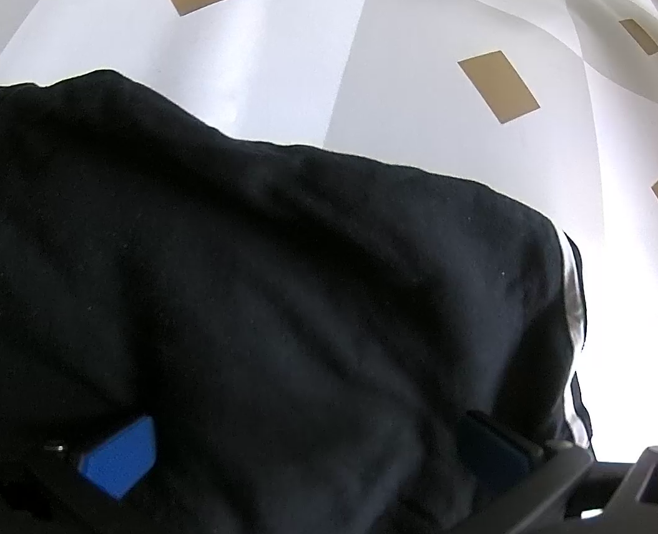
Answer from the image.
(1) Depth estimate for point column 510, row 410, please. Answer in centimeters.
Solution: approximately 14.7 cm
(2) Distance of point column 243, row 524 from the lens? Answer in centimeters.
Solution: approximately 11.7 cm
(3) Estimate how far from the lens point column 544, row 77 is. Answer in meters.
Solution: approximately 0.266 m
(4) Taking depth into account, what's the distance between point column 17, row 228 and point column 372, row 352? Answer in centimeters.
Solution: approximately 11.9 cm
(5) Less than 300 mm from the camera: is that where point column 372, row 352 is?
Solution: yes
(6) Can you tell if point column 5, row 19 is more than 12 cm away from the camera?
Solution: yes
